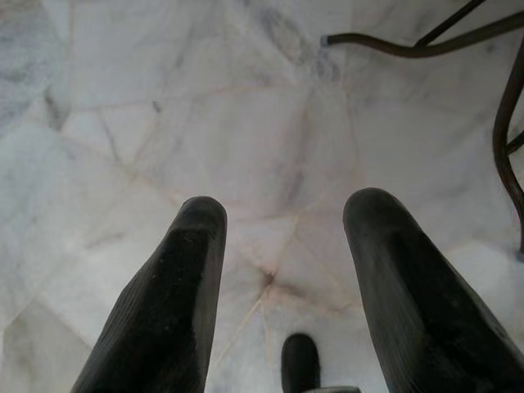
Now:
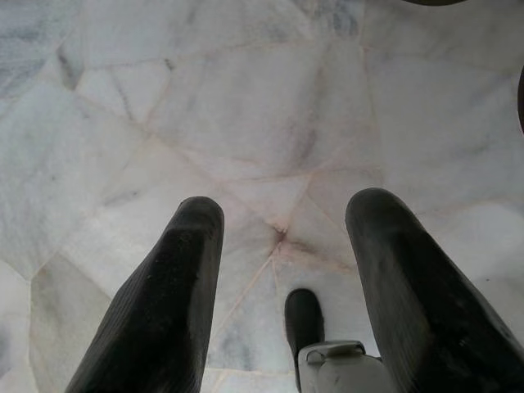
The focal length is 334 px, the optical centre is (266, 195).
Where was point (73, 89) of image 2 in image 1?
[58, 130]
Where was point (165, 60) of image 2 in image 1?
[153, 102]
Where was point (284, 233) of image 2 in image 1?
[272, 276]
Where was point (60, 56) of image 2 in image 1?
[47, 97]
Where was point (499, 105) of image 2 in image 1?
[475, 147]
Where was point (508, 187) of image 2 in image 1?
[489, 226]
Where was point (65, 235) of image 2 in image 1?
[44, 280]
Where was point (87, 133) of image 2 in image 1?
[71, 175]
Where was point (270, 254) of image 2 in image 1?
[258, 298]
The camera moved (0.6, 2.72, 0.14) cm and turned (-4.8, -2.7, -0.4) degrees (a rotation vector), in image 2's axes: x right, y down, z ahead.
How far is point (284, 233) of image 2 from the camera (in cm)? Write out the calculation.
Match in image 1: (272, 276)
Lens distortion: small
Corrected for the turn = (272, 276) rotated by (4.8, 2.7, 0.4) degrees = (287, 247)
Parallax in y = 247 - 233 = 14 px
Pixels from centre = 247 - 195 = 52 px
Depth = (focal length * move down - pixels from centre * move ahead) / parallax = (334 * 2.72 - 52 * 0.14) / 14 = (908.48 - 7.28) / 14 = 901.2 / 14 = 64.4 cm
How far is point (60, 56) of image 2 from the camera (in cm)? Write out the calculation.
Match in image 1: (47, 97)
Lens distortion: small
Corrected for the turn = (47, 97) rotated by (4.8, 2.7, 0.4) degrees = (64, 68)
Parallax in y = 68 - 56 = 12 px
Pixels from centre = 68 - 195 = -127 px
Depth = (focal length * move down - pixels from centre * move ahead) / parallax = (334 * 2.72 - (-127) * 0.14) / 12 = (908.48 - (-17.78)) / 12 = 926.26 / 12 = 77.2 cm
